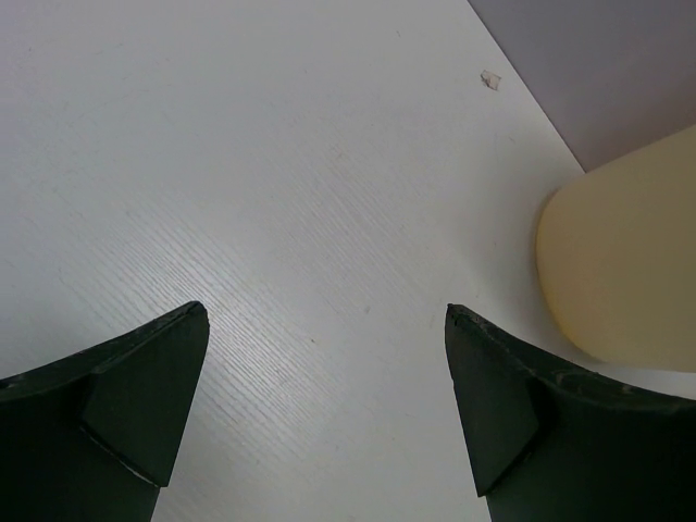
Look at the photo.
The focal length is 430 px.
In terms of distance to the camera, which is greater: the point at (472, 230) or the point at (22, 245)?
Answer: the point at (472, 230)
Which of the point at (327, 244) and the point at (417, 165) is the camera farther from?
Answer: the point at (417, 165)
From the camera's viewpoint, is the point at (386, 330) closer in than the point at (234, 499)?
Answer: no
